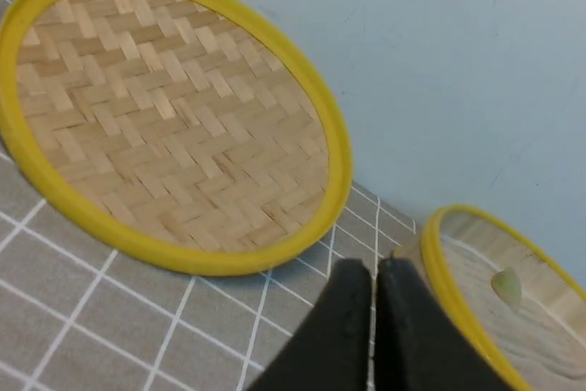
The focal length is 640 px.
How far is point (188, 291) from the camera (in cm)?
37.9
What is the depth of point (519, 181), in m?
0.655
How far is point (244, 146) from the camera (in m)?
0.463
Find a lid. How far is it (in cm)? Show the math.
Position in the image: (175, 123)
Opposite edges: (1, 19), (336, 220)
Apparent size = sqrt((336 - 1)^2 + (220 - 19)^2) = 391 px
Physical size ≈ 24.6 cm
Depth = focal length * physical size / apparent size = 640 * 24.6 / 391 = 40.3 cm
